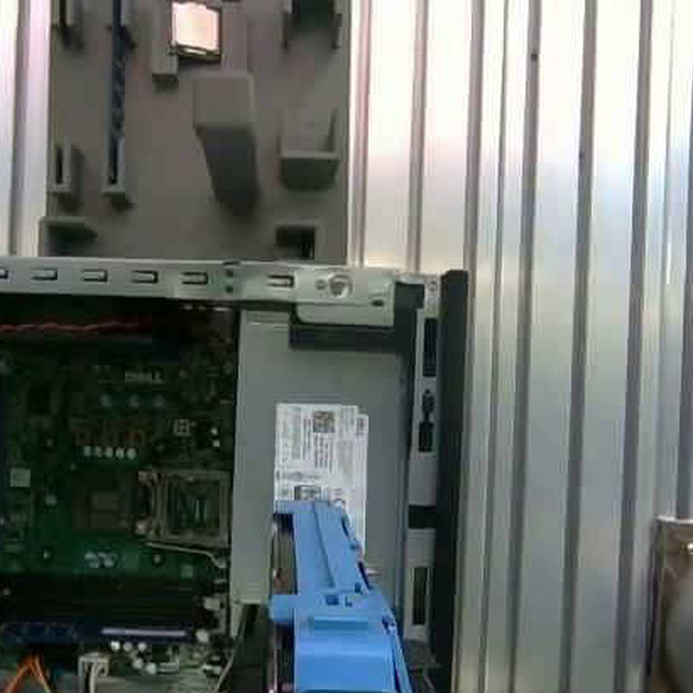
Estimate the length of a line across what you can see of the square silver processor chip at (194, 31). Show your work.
True span ≈ 3.2 cm
Endpoints: (171, 31), (218, 31)
Apparent span = 218 - 171 = 47 px
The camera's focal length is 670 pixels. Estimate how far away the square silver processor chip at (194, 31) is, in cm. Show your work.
Depth = focal length * true span / apparent span = 670 * 3.2 / 47 = 45.6 cm
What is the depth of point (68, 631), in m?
0.43
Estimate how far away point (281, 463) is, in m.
0.31
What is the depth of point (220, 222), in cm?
46.0
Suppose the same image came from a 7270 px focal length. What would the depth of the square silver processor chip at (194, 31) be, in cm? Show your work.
Depth = focal length * true span / apparent span = 7270 * 3.2 / 47 = 495.0 cm
